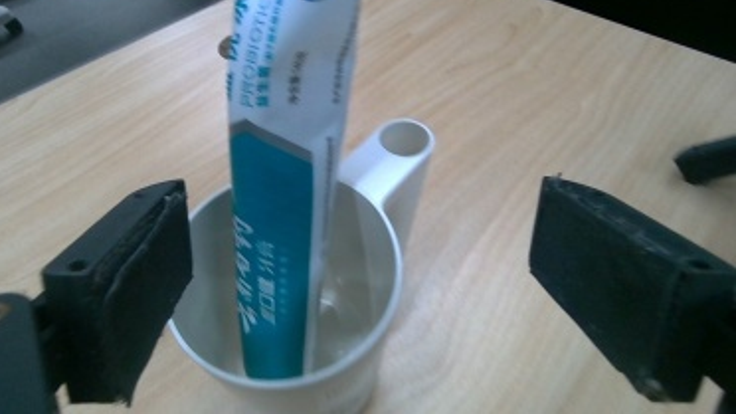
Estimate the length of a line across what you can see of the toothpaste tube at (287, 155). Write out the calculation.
Actual size ≈ 3.3 cm
Endpoints: (230, 149), (336, 161)
Apparent size = √((336 − 230)² + (161 − 149)²) = 107 px
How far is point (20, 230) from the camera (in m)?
0.27
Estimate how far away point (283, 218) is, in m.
0.13
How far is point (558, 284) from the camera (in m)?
0.09
